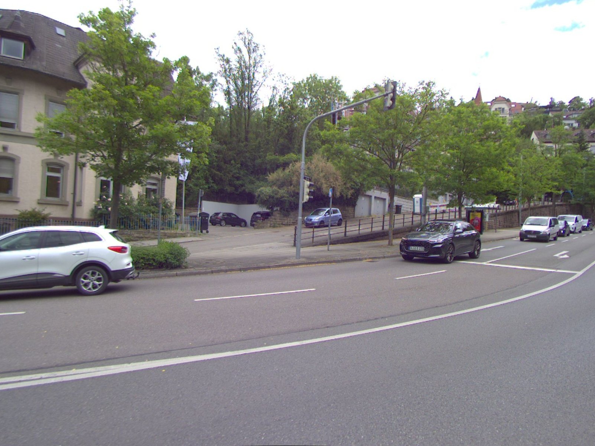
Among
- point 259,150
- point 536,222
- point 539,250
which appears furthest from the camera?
point 259,150

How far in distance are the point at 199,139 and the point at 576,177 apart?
68525mm

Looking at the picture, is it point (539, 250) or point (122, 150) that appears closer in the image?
point (122, 150)

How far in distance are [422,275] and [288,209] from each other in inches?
806

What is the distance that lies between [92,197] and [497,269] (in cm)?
2129

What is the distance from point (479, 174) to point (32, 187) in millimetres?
30982

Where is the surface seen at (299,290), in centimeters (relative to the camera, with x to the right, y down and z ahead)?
(5, 154, 875)

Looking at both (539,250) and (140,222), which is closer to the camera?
(539,250)

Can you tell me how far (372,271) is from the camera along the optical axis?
1188 centimetres

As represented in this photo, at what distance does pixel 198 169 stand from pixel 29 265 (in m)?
31.5

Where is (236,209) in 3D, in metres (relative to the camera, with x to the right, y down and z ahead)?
(-7.02, -1.57, 42.15)

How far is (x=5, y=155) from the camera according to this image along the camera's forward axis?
2030 cm

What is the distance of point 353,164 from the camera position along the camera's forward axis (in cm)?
2131

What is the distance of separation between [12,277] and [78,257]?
131cm

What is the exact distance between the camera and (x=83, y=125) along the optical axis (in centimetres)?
1220

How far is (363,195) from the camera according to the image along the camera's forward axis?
39.4m

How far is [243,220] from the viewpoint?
130 ft

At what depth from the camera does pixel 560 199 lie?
62.1 m

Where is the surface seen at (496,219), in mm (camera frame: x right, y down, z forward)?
(23725, -399, 44405)

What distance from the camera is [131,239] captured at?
29.4 ft

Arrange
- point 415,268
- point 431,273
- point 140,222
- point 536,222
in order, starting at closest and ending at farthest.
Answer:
point 431,273, point 415,268, point 140,222, point 536,222

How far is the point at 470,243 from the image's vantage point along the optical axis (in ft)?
56.2

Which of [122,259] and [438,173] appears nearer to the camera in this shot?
[122,259]
